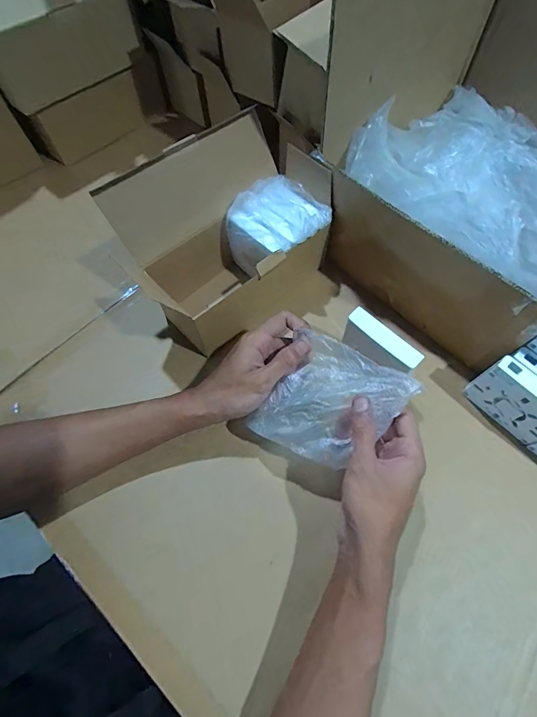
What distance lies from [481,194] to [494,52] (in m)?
0.22

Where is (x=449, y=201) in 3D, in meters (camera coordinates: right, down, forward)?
(0.177, -0.155, 0.334)

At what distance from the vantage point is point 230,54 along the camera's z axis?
0.53 m

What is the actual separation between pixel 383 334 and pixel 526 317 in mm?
137

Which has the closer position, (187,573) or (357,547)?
(357,547)

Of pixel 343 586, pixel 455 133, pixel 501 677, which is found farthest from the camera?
pixel 455 133

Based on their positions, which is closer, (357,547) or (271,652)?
(357,547)

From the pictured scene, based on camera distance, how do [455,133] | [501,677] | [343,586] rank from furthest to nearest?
[455,133], [501,677], [343,586]

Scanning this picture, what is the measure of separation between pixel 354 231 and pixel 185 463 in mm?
332

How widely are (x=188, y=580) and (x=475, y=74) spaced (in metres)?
0.71

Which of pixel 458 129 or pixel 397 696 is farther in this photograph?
pixel 458 129

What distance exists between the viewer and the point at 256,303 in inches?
20.54

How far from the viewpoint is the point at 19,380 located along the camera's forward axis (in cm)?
45.9

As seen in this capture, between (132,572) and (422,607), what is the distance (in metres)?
0.27

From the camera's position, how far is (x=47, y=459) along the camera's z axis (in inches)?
14.52

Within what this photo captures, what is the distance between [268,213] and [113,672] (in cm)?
47.5

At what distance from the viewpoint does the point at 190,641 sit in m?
0.36

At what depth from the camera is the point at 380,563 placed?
1.000 feet

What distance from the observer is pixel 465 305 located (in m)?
0.38

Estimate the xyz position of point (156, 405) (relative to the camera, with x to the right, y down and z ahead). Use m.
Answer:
(-0.107, 0.041, 0.382)

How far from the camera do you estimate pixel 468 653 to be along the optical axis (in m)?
0.36

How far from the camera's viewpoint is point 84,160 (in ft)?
2.02

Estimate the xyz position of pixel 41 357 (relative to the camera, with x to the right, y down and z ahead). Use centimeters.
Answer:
(-26.6, -0.6, 46.8)
